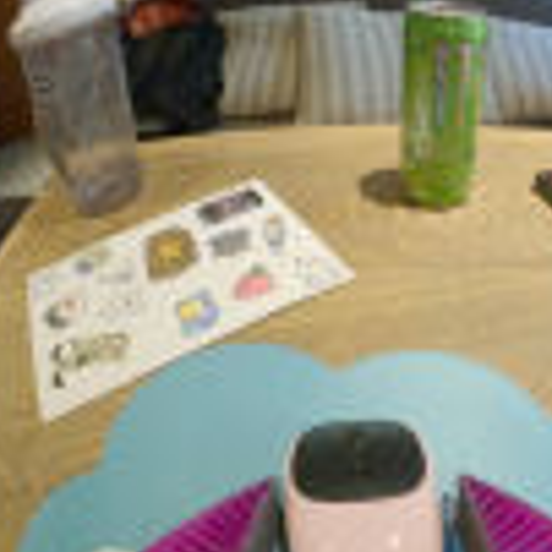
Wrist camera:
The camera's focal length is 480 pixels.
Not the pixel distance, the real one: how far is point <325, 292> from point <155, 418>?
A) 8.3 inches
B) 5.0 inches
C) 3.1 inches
B
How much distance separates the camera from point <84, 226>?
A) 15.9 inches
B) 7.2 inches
A
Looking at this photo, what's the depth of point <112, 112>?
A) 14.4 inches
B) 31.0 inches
A
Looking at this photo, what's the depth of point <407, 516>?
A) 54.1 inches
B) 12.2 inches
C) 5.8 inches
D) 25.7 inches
C
